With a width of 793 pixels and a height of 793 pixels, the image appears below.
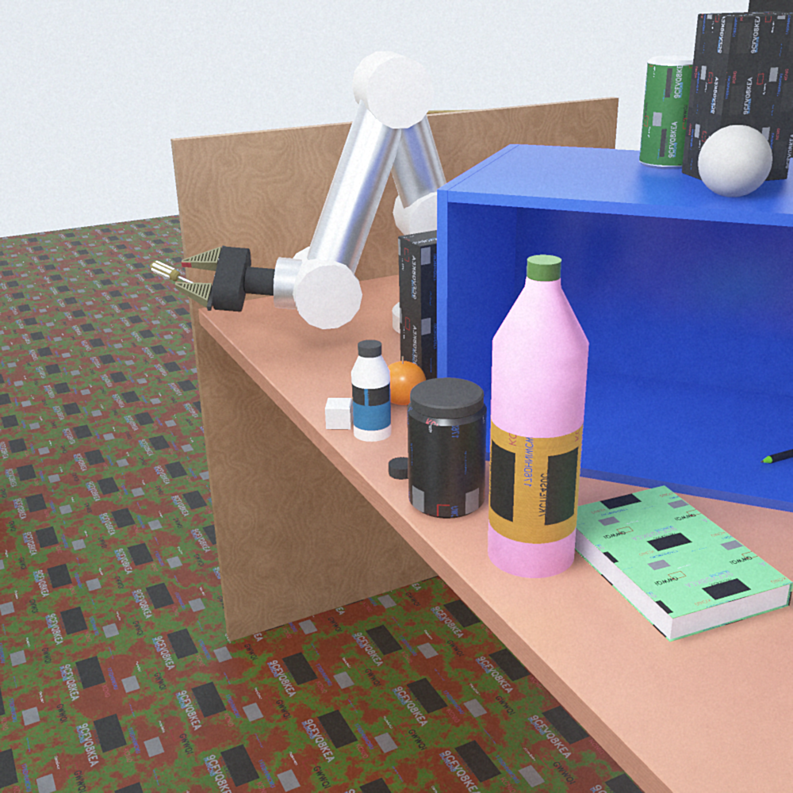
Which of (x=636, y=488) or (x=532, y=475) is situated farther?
(x=636, y=488)

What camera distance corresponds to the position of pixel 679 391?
131.5cm

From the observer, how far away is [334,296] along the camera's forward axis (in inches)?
55.78

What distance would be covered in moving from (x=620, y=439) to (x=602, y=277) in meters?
0.260

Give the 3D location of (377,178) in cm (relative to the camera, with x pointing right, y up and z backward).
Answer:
(-2.9, 32.1, -141.5)

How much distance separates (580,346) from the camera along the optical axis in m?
0.864

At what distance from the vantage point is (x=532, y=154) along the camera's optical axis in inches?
48.70

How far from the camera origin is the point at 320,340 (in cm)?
155.1

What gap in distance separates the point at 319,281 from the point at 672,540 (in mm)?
668

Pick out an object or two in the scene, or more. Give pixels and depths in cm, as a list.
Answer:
- can [665,111]: 110.5 cm
- screwdriver [166,271]: 145.6 cm

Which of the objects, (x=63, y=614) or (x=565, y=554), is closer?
(x=565, y=554)

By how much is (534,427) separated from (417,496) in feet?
0.707

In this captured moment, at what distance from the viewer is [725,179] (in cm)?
96.5

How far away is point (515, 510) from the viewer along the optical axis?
3.023 feet

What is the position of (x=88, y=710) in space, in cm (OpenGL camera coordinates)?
(-58.7, -59.7, -182.8)

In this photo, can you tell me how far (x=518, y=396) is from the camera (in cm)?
87.2

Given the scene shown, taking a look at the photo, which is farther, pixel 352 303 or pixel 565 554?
pixel 352 303

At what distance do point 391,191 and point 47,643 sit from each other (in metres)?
1.173
